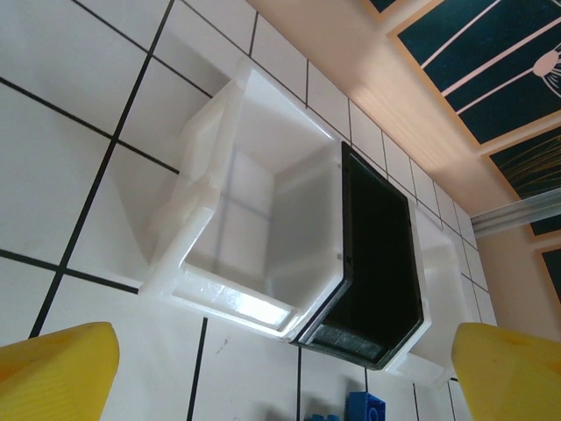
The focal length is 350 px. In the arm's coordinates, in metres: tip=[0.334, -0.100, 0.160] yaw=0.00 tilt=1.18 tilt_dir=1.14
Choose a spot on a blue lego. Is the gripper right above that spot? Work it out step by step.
Blue lego: pixel (366, 408)
Where the gripper would land: (84, 375)
Offset right in the picture ≈ 0.240 m
Offset up in the picture ≈ -0.012 m
Picture right, in the arm's axes = (cos(yaw), sin(yaw)) = (cos(0.00), sin(0.00)) = (1.000, 0.000)
Picture up, in the arm's axes = (-sin(yaw), cos(yaw)) = (0.000, 1.000)
Move = offset right × picture right + offset up × picture up = 0.240 × (1.000, 0.000) + (-0.012) × (0.000, 1.000) = (0.240, -0.012) m
New position = tip + move = (0.334, -0.100) + (0.240, -0.012) = (0.574, -0.112) m
Length of the move = √(0.240² + (-0.012)²) = 0.240 m
Lined up (within 0.02 m)? 0.240 ≥ 0.02, so no
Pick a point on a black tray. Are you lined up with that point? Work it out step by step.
Black tray: pixel (377, 263)
Where the gripper would land: (84, 375)
Offset right in the picture ≈ 0.251 m
Offset up in the picture ≈ 0.125 m
Picture right, in the arm's axes = (cos(yaw), sin(yaw)) = (cos(0.00), sin(0.00)) = (1.000, 0.000)
Picture up, in the arm's axes = (-sin(yaw), cos(yaw)) = (0.000, 1.000)
Move = offset right × picture right + offset up × picture up = 0.251 × (1.000, 0.000) + 0.125 × (0.000, 1.000) = (0.251, 0.125) m
New position = tip + move = (0.334, -0.100) + (0.251, 0.125) = (0.585, 0.025) m
Length of the move = √(0.251² + 0.125²) = 0.280 m
Lined up (within 0.02 m)? 0.280 ≥ 0.02, so no
